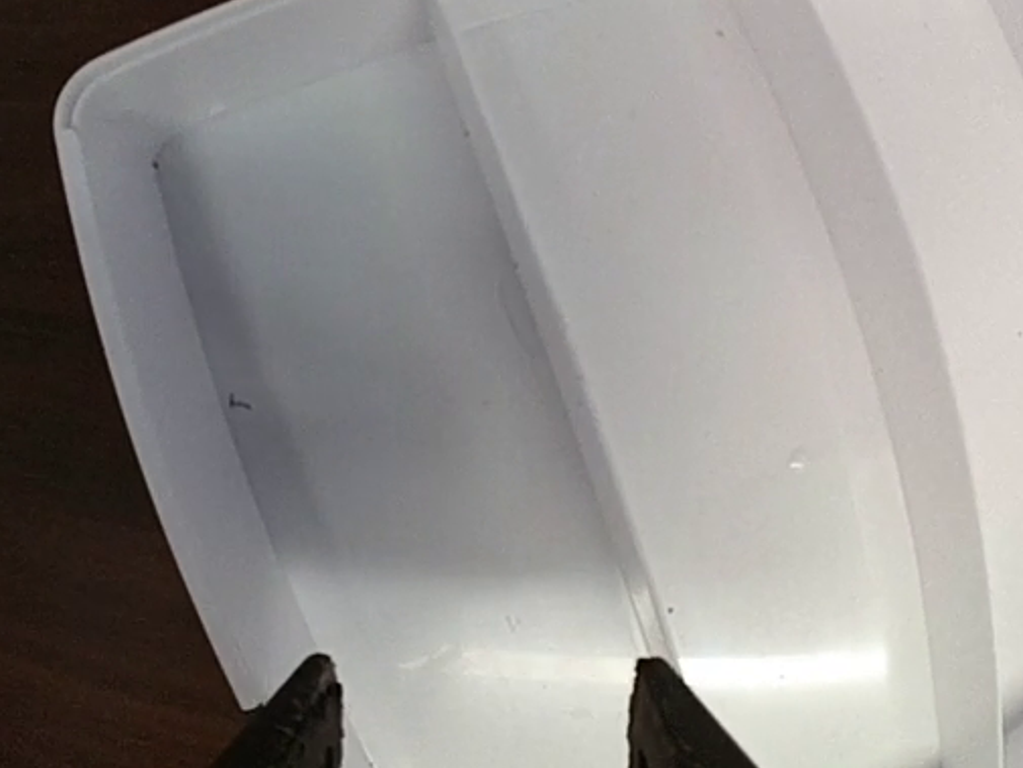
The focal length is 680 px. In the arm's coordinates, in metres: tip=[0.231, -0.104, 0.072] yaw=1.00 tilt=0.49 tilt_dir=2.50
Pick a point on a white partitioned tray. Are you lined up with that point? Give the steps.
White partitioned tray: at (598, 282)
Going straight down, the gripper lands at: (478, 581)
Gap right in the image ≈ 0.028 m
Gap up in the image ≈ 0.070 m
Image right, in the arm's axes = (cos(yaw), sin(yaw)) = (cos(1.00), sin(1.00)) = (0.540, 0.841)
Image up, in the arm's axes = (-sin(yaw), cos(yaw)) = (-0.841, 0.540)
Move = gap right × image right + gap up × image up = 0.028 × (0.540, 0.841) + 0.070 × (-0.841, 0.540) = (-0.044, 0.061) m
Goal = tip + move = (0.231, -0.104) + (-0.044, 0.061) = (0.187, -0.043) m
Length of the move = √((-0.044)² + 0.061²) = 0.075 m
Lined up (within 0.02 m)? 0.075 ≥ 0.02, so no
